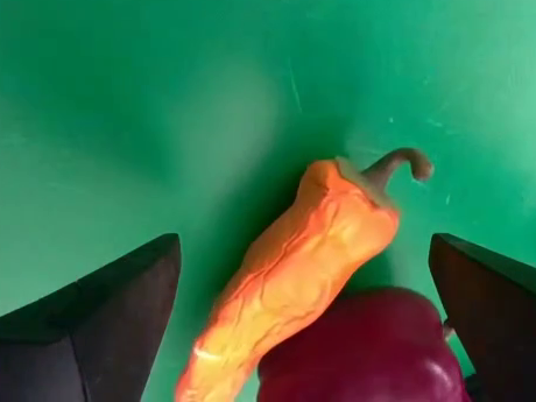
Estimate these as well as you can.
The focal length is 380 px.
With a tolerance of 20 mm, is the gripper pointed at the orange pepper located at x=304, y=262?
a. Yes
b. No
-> a
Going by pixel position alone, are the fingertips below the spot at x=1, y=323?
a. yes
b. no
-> b
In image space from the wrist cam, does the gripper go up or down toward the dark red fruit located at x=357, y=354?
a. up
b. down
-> b
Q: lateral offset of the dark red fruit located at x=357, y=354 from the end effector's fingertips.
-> Right by 18 mm
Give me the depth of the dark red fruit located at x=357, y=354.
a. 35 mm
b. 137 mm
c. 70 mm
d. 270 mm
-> b
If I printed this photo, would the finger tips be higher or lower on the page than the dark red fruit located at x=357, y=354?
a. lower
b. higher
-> b
